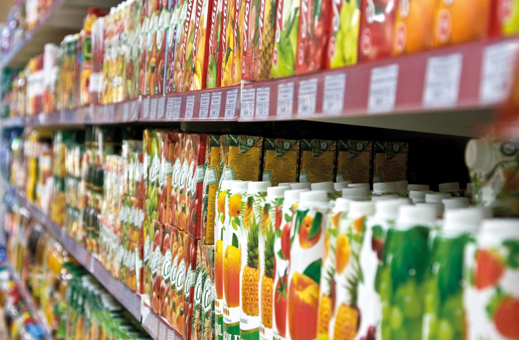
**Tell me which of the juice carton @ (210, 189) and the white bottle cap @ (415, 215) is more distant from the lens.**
the juice carton

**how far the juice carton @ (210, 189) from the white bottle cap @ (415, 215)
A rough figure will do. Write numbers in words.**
sixty centimetres

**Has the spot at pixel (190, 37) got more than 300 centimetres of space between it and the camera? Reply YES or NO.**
NO

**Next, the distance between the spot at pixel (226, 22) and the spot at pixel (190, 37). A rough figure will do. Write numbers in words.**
seventeen centimetres

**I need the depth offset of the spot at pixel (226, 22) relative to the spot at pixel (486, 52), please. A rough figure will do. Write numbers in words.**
fifty-five centimetres

